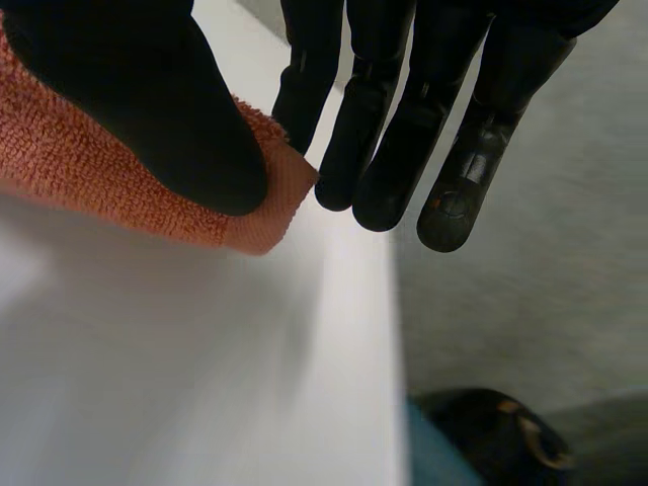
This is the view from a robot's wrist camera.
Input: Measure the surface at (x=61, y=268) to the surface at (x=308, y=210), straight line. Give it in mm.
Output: 181 millimeters.
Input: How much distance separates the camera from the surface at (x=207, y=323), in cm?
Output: 18.8 centimeters.
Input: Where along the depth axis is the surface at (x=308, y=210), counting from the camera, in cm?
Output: 30.5 centimeters.
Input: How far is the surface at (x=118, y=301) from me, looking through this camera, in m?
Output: 0.163 meters.
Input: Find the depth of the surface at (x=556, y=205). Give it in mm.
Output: 683 millimeters.
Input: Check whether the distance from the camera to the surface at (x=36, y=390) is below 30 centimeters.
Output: Yes.
